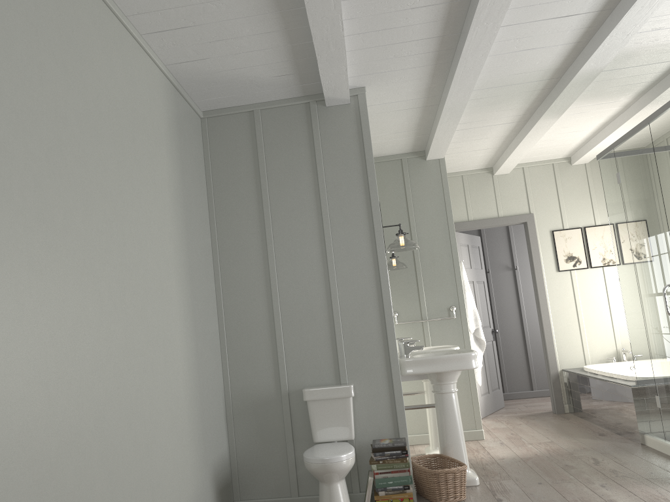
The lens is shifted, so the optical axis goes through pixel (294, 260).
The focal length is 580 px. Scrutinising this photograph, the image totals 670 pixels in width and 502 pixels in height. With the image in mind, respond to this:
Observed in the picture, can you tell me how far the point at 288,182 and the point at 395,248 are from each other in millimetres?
864

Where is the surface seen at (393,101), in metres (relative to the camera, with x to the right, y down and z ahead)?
(0.74, -1.19, 4.33)

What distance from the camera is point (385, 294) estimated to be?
12.6 ft

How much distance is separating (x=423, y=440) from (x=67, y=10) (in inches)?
181

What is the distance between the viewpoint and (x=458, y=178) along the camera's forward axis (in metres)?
6.63

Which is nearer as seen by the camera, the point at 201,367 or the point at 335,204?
the point at 201,367

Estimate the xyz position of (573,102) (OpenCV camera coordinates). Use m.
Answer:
(2.15, -1.22, 4.45)

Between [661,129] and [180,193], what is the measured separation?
3.14m

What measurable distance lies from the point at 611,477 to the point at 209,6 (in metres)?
3.78

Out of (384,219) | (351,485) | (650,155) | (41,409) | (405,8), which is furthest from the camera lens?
(384,219)

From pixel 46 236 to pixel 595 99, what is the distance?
4491 millimetres

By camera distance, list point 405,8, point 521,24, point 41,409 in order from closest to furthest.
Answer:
point 41,409 < point 405,8 < point 521,24

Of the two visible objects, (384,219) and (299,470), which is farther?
(384,219)

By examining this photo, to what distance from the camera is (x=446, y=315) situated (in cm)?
548

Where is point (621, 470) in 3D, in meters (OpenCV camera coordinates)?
(2.22, 1.43, 3.93)

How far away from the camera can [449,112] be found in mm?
4388

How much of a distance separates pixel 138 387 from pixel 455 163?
4721 mm

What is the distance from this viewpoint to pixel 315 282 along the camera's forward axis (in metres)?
3.91

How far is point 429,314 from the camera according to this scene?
5508 mm

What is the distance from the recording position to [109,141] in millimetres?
2525

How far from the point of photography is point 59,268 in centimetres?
198

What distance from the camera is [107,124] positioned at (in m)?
2.53

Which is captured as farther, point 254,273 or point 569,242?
point 569,242
